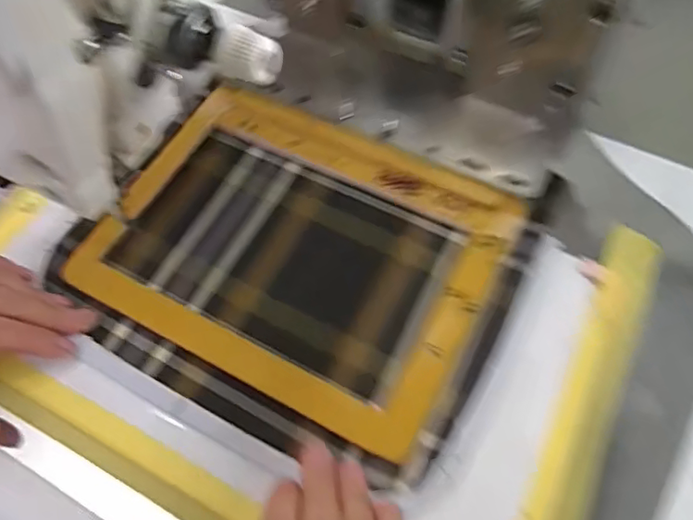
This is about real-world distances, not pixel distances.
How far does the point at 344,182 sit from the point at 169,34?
164 mm

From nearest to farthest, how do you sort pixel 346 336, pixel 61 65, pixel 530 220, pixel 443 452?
pixel 61 65 < pixel 443 452 < pixel 346 336 < pixel 530 220

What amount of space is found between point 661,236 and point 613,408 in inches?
4.60

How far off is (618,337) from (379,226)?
0.140m

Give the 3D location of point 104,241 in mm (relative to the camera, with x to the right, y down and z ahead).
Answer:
(-143, -11, 331)

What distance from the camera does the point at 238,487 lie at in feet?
0.888

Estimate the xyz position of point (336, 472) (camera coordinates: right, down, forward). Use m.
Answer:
(-0.005, 0.096, 0.263)

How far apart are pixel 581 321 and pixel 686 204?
0.113 metres

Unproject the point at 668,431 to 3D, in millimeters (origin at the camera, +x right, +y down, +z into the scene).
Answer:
(155, 83, 293)

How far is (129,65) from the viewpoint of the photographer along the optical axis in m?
0.212

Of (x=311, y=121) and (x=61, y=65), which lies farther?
(x=311, y=121)

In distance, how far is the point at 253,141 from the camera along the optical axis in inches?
14.81

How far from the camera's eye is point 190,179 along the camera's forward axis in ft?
1.196

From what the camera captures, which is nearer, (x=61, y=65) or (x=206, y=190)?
(x=61, y=65)

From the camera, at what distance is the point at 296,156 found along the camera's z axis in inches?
14.49

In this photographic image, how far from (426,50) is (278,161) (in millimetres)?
119

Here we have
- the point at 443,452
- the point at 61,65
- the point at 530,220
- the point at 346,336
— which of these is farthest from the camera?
the point at 530,220

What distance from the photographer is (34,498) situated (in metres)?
0.260

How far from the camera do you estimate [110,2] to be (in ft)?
0.628

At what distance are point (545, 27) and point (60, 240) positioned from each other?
29.8 cm

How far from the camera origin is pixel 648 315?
324mm

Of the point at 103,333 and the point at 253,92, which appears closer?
the point at 103,333

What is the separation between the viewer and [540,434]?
289mm
